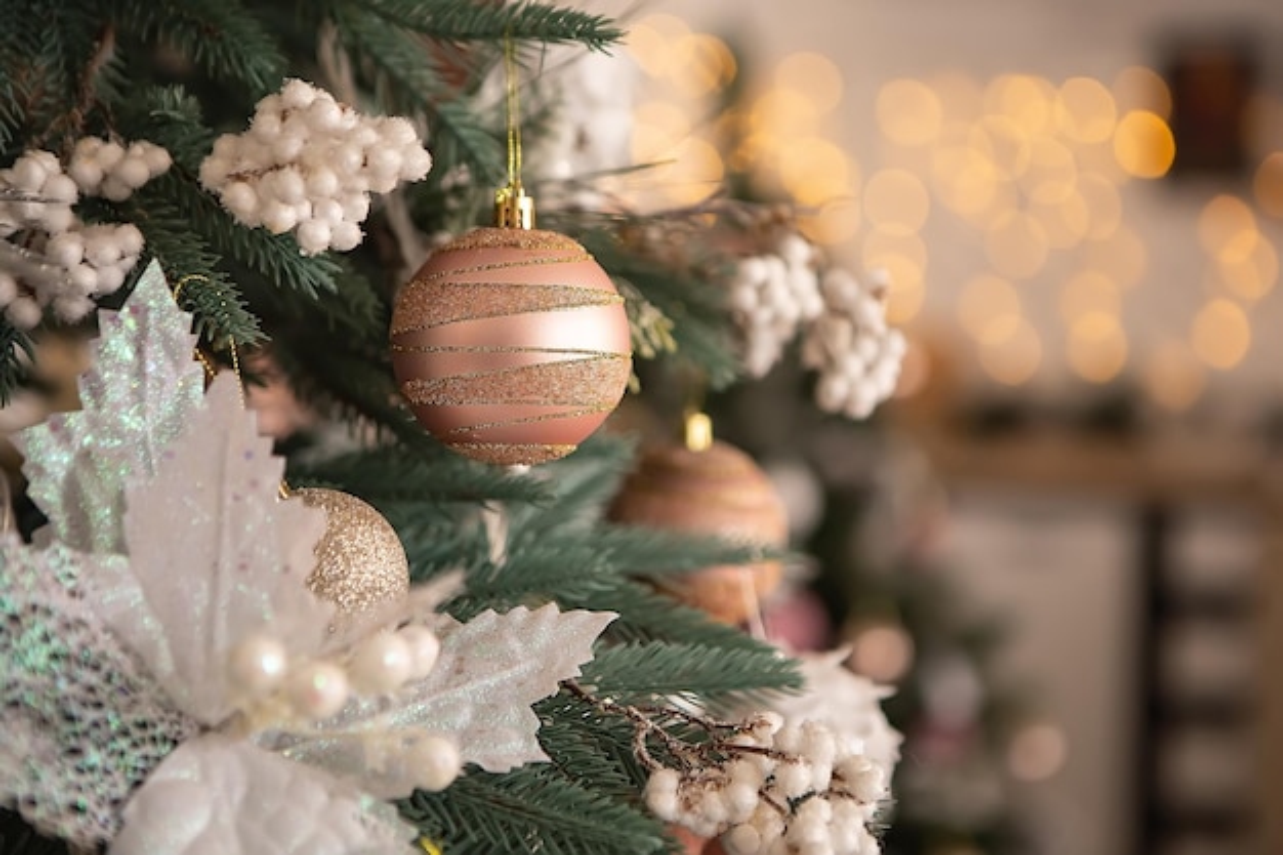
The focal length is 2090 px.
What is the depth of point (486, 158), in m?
0.567
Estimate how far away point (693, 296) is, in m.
0.631
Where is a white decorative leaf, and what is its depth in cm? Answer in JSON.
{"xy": [214, 558], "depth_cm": 45.2}
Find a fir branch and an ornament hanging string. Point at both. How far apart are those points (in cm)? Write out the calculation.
Fir branch: pixel (419, 478), depth ~ 58.9 cm
Ornament hanging string: pixel (513, 191), depth ~ 52.8 cm
Gap in the image plane ~ 8.0 cm
Depth gap = 58.9 - 52.8 = 6.1 cm
Straight-line distance = sqrt(gap in the image plane**2 + depth gap**2) = sqrt(8.0**2 + 6.1**2) = 10.1 cm
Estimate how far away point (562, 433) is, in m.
0.512
